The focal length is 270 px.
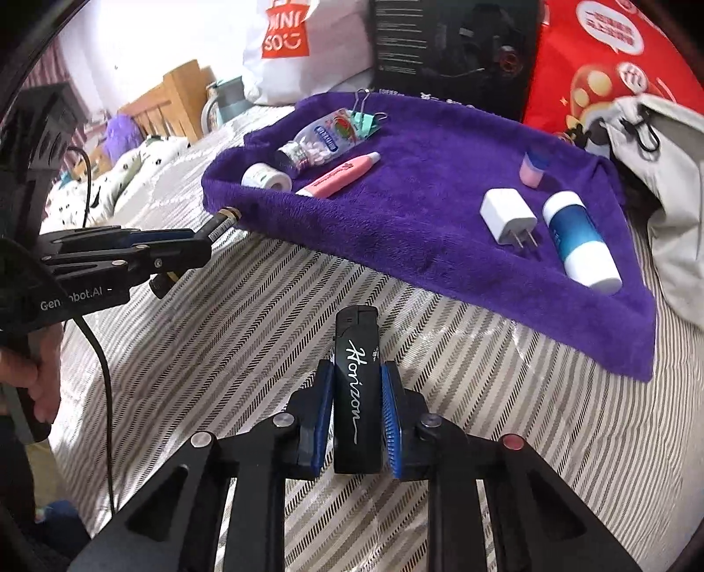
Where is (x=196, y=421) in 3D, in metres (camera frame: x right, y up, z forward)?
(-0.090, -0.068, 0.120)

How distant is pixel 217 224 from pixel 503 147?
272mm

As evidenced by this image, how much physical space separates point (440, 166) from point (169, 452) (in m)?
0.29

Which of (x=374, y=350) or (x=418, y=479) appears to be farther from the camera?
(x=374, y=350)

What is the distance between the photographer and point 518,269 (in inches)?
4.44

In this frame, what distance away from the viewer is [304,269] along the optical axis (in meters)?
0.17

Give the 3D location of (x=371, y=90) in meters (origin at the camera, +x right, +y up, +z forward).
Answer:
(0.019, 0.306, 0.310)

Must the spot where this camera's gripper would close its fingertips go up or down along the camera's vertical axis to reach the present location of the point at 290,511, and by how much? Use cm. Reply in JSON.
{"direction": "down", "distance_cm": 6.3}

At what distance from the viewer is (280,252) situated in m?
0.18

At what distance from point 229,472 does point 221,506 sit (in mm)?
12

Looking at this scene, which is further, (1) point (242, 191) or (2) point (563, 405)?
(1) point (242, 191)

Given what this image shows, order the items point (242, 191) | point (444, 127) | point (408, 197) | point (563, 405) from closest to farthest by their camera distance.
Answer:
point (563, 405) → point (242, 191) → point (408, 197) → point (444, 127)

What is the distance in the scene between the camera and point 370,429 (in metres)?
0.10

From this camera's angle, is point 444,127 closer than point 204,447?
No

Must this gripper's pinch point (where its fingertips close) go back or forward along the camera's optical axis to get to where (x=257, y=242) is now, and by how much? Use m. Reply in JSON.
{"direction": "forward", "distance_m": 0.055}

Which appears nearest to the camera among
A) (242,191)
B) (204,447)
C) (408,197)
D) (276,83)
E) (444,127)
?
(204,447)

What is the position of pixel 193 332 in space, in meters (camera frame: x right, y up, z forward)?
(-0.106, -0.021, 0.150)

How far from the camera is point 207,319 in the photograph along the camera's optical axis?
154mm

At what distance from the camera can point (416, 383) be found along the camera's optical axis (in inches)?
4.94

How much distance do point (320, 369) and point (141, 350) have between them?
0.14 metres

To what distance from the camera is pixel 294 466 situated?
6.5cm

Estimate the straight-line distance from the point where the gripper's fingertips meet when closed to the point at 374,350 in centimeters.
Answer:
1.7

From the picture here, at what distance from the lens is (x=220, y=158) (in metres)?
0.19

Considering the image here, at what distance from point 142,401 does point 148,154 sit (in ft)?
4.26

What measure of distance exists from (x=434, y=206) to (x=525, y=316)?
3.93 inches

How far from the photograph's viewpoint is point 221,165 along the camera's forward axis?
18.5cm

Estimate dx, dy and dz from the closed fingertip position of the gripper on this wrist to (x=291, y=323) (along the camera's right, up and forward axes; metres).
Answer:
(-0.038, 0.023, 0.019)
